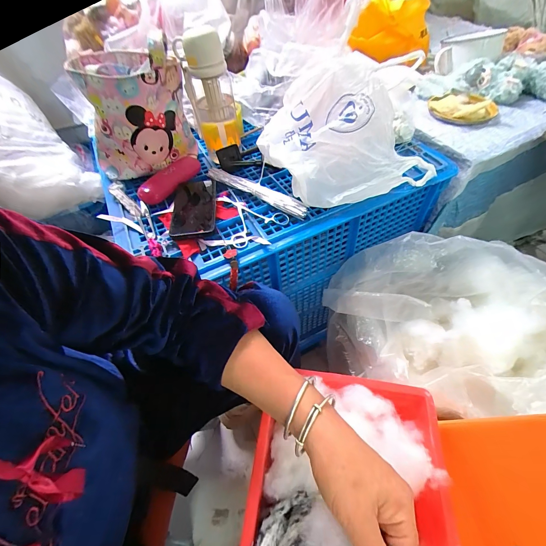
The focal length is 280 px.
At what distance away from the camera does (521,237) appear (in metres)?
0.99

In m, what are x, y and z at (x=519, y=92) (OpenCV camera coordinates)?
(0.578, -0.423, 0.657)

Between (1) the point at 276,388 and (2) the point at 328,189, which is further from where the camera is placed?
(2) the point at 328,189

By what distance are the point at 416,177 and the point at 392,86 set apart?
0.18 m

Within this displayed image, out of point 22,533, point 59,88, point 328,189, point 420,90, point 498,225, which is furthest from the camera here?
point 498,225

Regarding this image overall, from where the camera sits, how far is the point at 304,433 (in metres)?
0.25

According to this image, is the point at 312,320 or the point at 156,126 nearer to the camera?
the point at 156,126

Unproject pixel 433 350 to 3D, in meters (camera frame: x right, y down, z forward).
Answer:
(0.293, 0.141, 0.513)

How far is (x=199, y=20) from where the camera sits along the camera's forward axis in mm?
657

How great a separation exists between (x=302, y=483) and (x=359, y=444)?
187mm

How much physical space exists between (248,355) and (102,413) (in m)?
0.15

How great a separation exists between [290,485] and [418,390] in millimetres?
226

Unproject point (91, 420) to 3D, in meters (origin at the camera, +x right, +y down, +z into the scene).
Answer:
(-0.170, 0.138, 0.262)

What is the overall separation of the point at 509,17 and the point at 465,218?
108.6 cm

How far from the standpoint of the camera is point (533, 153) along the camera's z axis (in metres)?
0.61

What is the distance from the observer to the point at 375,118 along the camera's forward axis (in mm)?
446

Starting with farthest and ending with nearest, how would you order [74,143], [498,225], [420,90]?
1. [74,143]
2. [498,225]
3. [420,90]

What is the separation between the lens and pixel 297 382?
0.28 m

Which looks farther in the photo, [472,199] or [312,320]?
[312,320]

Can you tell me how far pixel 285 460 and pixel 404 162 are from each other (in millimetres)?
501

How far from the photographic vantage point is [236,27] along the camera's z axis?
80.9 centimetres

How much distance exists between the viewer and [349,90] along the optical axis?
0.45m

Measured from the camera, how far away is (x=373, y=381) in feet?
1.41
